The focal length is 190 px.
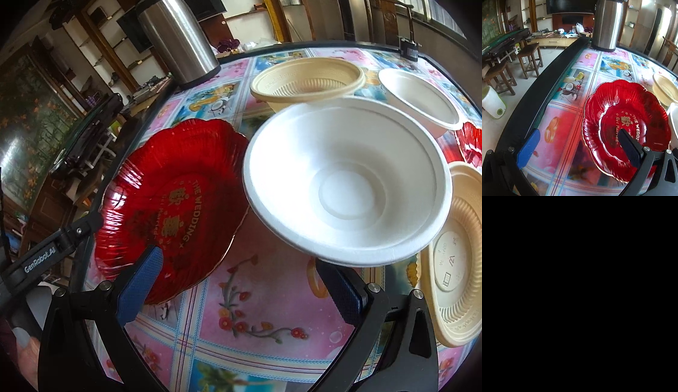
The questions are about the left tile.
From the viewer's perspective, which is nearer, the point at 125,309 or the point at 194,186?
the point at 125,309

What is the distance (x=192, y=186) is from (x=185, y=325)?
15.3 centimetres

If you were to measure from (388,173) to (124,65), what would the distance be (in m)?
3.057

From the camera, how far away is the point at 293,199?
0.142 metres

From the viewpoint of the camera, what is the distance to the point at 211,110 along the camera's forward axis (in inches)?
11.71

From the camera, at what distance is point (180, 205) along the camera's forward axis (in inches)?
8.10

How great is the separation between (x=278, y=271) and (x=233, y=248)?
45 mm

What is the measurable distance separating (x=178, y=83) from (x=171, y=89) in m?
0.059

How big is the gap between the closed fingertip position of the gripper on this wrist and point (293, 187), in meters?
0.065

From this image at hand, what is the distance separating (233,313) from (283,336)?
1.76 inches

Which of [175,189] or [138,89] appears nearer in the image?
[175,189]

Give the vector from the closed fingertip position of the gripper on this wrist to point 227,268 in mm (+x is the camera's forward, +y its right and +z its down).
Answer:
(24, -10, 25)

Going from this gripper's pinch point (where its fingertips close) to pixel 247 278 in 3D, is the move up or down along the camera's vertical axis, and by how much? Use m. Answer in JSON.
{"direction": "down", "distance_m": 0.030}

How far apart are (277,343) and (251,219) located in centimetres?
11.2

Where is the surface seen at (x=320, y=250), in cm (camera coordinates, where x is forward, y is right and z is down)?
(7.6, 3.7, 2.4)

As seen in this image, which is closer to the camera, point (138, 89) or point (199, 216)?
point (199, 216)

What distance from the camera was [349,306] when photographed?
6.1 centimetres

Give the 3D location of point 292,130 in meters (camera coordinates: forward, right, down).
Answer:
(0.156, 0.048, -0.061)

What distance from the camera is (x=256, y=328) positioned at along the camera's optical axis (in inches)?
4.67

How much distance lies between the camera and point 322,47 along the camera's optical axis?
0.332 metres

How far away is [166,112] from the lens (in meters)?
0.364

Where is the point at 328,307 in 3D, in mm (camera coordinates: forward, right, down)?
(109, 67, 82)

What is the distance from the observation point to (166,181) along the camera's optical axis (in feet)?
0.763

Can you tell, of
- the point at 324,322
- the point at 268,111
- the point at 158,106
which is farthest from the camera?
the point at 158,106

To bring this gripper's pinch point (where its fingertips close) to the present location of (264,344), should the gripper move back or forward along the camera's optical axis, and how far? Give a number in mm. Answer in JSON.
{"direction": "back", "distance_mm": 19}

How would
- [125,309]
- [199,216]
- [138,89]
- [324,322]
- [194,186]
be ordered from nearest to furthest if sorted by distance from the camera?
[125,309] → [324,322] → [199,216] → [194,186] → [138,89]

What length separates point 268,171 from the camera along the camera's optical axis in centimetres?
13.7
